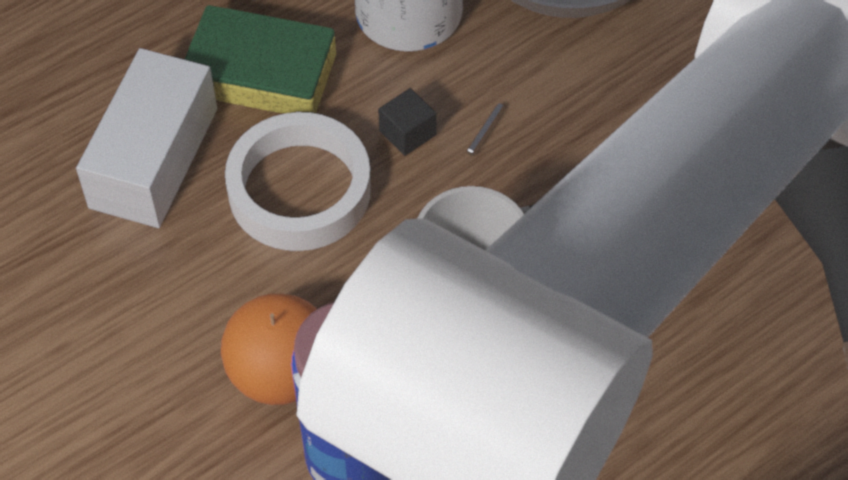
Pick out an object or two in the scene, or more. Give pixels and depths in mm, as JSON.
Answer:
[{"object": "sponge", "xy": [264, 59], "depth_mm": 1205}]

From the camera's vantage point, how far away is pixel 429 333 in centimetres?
54.6

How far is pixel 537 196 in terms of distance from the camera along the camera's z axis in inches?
46.37

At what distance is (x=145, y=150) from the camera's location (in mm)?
1139

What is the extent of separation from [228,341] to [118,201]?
15.3 centimetres

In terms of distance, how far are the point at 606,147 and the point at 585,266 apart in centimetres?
7.9

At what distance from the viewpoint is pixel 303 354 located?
37.40 inches

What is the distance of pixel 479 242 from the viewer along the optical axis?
111.5cm

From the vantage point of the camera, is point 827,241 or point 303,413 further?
point 827,241

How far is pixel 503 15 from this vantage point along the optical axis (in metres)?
1.262

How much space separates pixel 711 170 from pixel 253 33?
0.631 metres

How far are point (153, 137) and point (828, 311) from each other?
46.0 centimetres

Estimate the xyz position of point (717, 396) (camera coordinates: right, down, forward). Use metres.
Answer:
(0.187, 0.100, 1.096)

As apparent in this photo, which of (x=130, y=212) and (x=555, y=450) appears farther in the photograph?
(x=130, y=212)

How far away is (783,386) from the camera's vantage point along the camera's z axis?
1100 millimetres

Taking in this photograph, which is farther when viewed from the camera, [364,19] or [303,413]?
[364,19]

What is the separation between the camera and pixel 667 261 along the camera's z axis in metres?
0.613

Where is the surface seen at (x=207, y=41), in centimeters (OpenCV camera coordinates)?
(-15.3, -14.0, 121.4)
